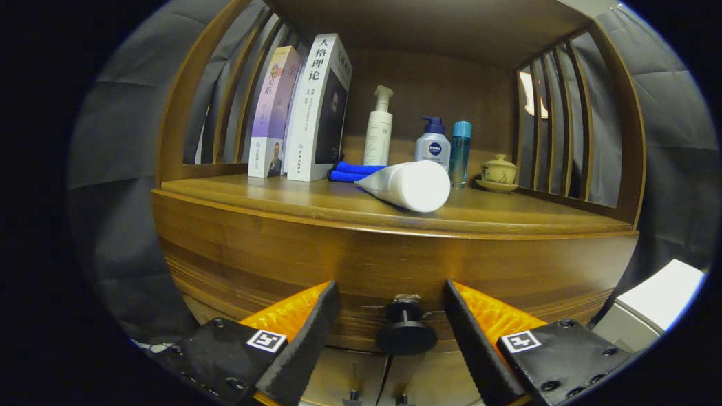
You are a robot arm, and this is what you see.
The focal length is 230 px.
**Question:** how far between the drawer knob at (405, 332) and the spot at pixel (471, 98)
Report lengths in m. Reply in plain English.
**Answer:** Approximately 0.578m.

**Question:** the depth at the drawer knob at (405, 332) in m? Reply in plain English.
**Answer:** Roughly 0.110m from the viewpoint.

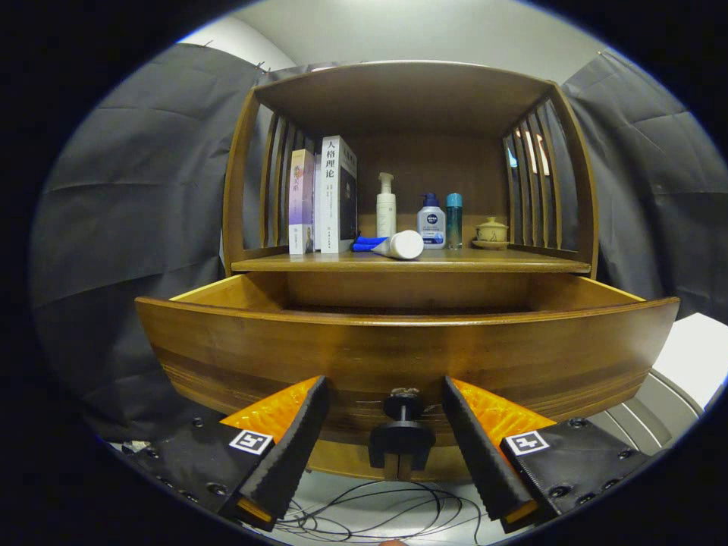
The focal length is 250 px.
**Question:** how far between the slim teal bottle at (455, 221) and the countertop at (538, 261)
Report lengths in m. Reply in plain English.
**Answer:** Approximately 0.246m.

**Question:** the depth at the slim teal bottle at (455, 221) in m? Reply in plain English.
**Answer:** Roughly 0.503m from the viewpoint.

